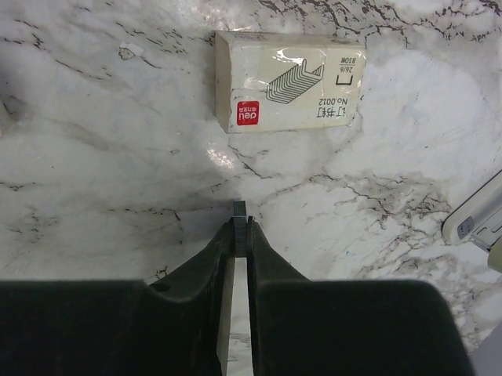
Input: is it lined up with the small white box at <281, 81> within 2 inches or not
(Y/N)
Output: N.
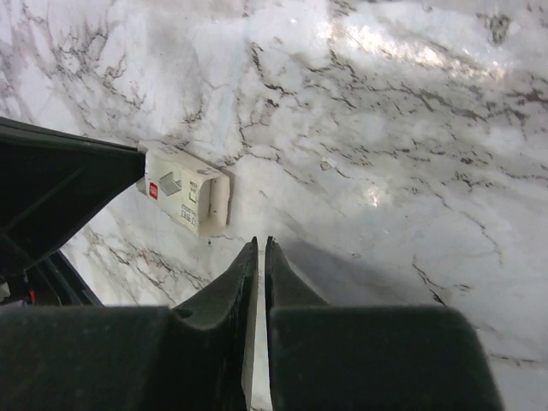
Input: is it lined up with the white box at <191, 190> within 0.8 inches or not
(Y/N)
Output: N.
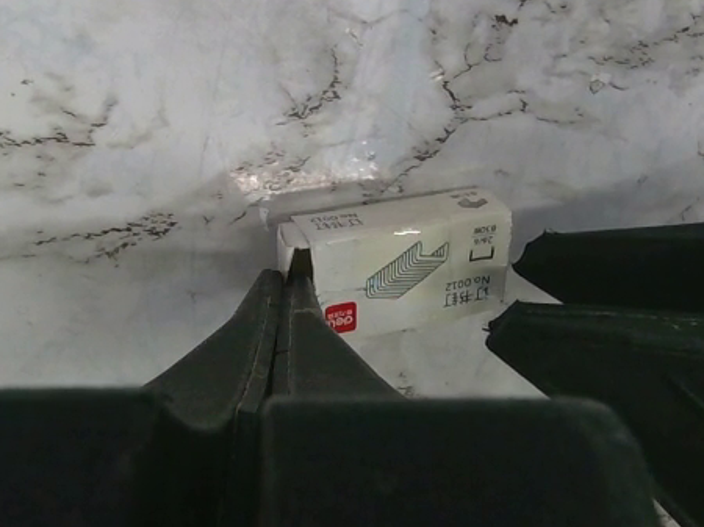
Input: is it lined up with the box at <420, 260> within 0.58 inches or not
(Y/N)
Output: N.
